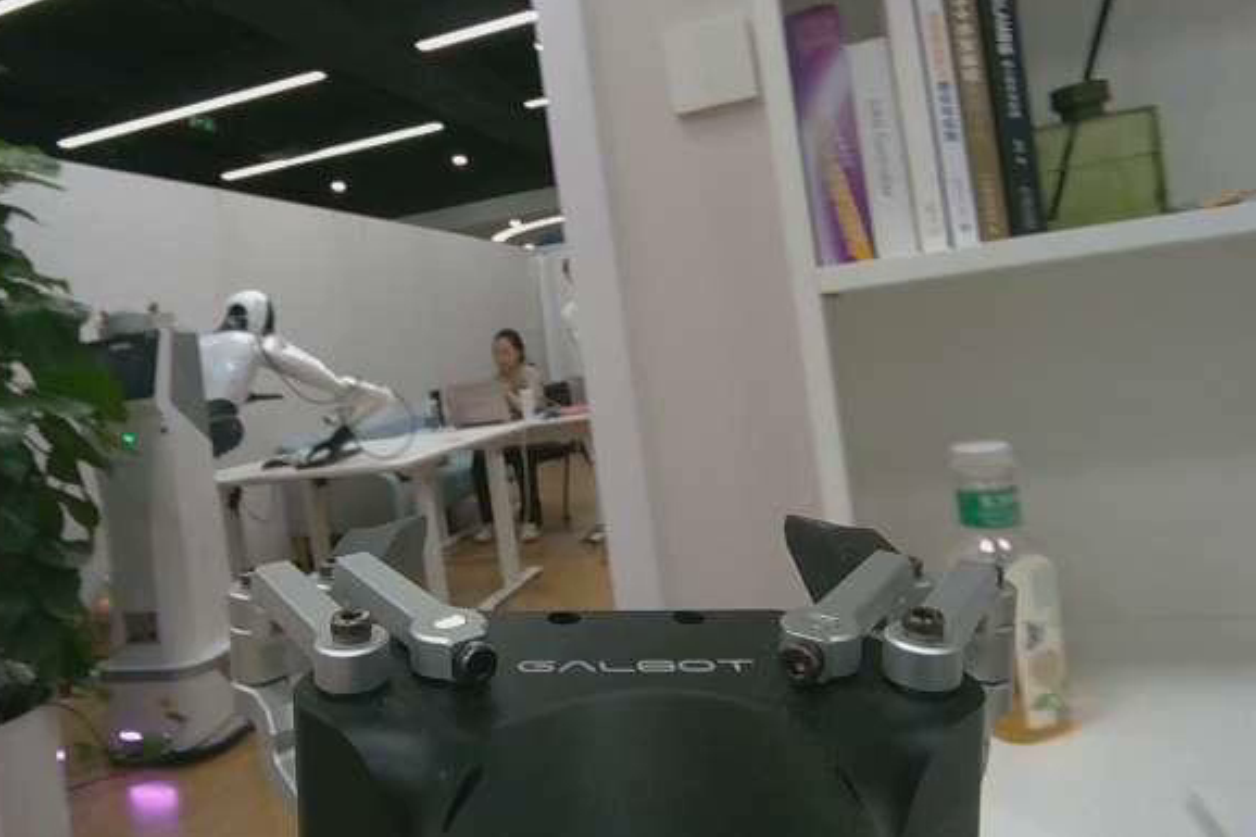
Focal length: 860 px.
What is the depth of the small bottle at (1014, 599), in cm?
58.4
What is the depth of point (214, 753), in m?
2.53
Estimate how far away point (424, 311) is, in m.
6.11
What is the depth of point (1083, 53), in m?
0.76
